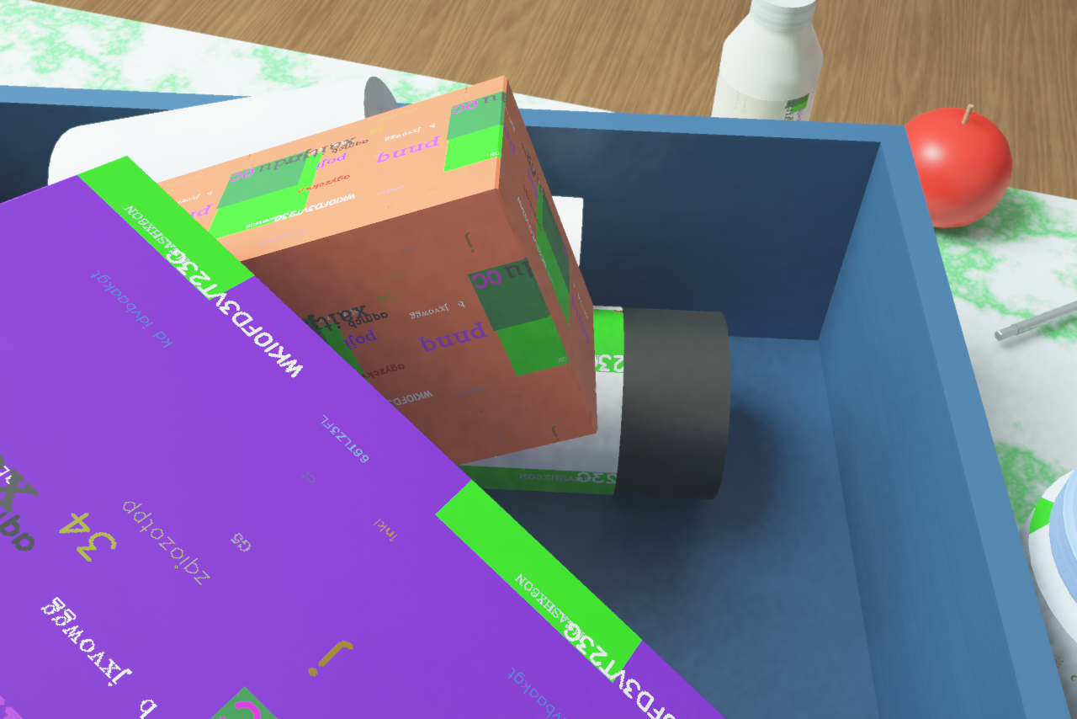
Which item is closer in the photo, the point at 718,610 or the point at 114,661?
the point at 114,661

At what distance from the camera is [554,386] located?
32.0 centimetres

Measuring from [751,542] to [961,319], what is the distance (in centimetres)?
17.6

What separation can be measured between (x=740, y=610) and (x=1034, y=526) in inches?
4.96

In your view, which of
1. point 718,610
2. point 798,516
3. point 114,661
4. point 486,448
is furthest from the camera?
point 798,516

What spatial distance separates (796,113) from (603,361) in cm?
21.3

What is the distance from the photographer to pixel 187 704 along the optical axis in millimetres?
194

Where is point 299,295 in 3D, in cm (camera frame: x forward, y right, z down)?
(30.0, -6.5, -1.7)

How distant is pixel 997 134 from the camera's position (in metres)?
0.547

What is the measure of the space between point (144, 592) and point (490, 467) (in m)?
0.224

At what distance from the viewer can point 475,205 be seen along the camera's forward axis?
281 mm

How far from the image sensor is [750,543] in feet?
1.467

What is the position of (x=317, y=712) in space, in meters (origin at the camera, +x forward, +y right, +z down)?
(0.204, -0.041, 0.066)

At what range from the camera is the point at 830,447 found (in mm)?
480

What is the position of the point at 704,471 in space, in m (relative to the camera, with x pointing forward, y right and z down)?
(0.416, 0.063, 0.042)

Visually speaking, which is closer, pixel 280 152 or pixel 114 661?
pixel 114 661

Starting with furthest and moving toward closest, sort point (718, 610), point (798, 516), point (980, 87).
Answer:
point (980, 87) > point (798, 516) > point (718, 610)

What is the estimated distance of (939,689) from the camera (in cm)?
34.1

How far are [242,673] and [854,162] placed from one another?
12.99 inches

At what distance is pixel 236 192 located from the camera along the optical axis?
1.072 feet

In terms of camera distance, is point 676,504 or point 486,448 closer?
point 486,448

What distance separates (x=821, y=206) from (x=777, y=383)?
8.7cm

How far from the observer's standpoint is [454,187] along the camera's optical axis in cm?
28.5
